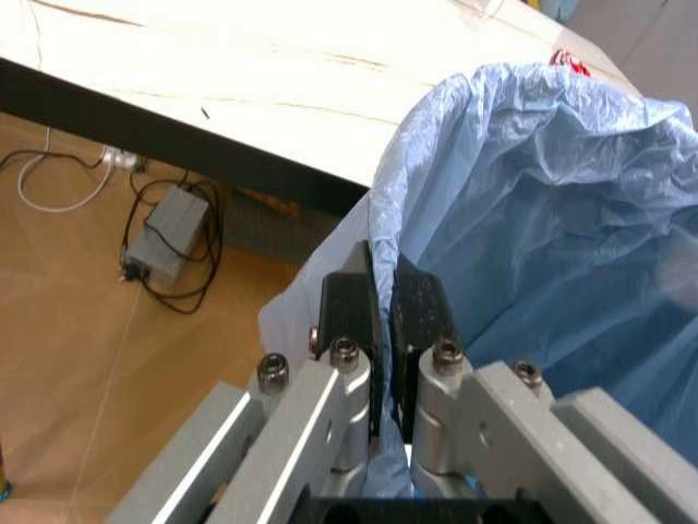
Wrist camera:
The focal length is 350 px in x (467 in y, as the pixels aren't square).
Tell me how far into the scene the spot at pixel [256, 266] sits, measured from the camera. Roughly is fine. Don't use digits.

one hundred eleven centimetres

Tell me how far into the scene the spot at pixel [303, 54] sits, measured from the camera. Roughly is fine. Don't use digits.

thirty-four centimetres

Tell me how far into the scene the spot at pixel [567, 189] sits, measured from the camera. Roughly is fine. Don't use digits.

eighteen centimetres

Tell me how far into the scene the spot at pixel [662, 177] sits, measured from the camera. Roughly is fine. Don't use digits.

sixteen centimetres

